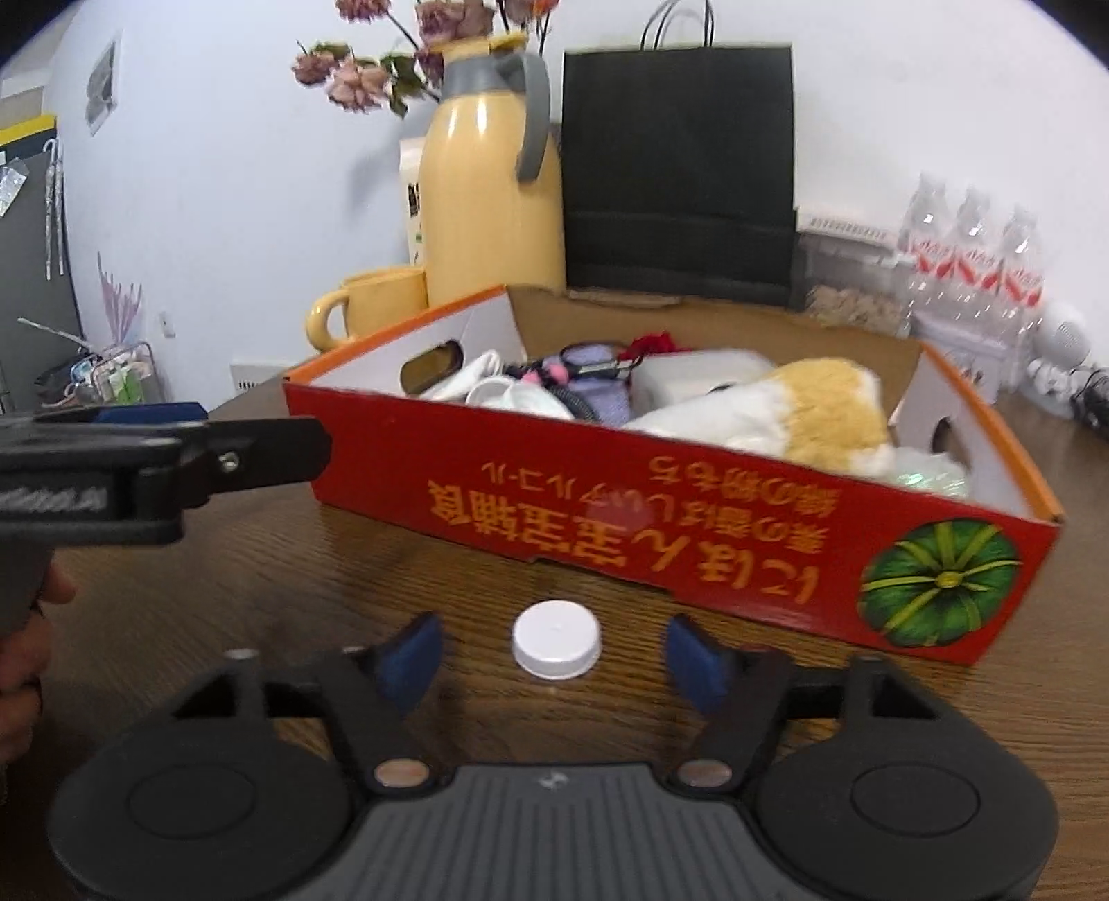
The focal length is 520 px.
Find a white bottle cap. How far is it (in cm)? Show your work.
Location: (556, 638)
Edge pixels: (511, 641), (601, 641)
Size in pixels = 601 - 511 = 90 px
True size: about 3.0 cm
Distance from the camera = focal length * true size / size in pixels = 520 * 3.0 / 90 = 17.3 cm
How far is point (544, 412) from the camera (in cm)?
22.1
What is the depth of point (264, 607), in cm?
19.2
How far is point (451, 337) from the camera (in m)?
0.331
